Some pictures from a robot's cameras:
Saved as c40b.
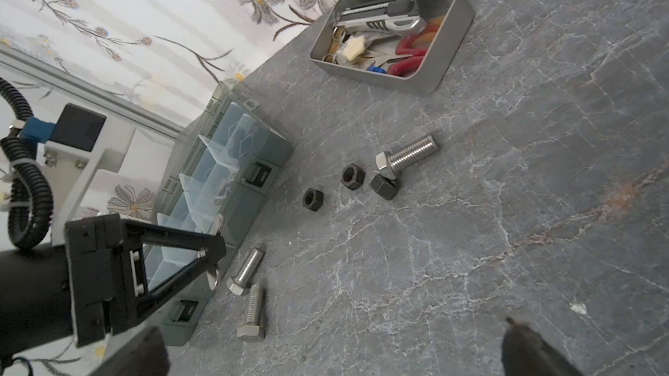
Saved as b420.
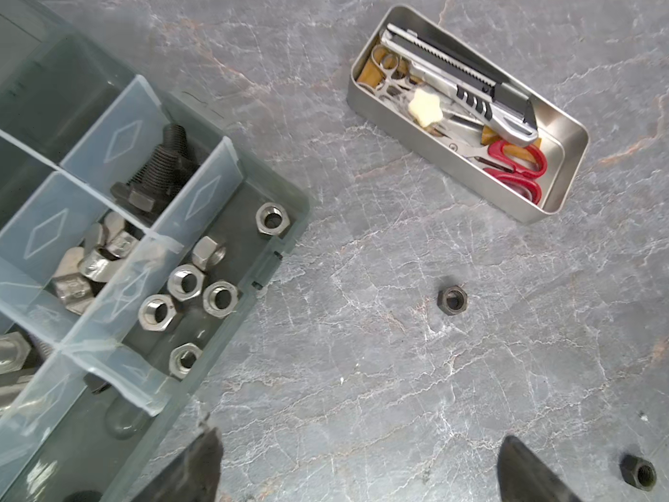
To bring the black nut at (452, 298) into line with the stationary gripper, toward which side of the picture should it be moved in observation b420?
left

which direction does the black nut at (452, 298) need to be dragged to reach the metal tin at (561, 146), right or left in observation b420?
right

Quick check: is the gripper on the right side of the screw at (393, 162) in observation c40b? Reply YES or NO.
NO

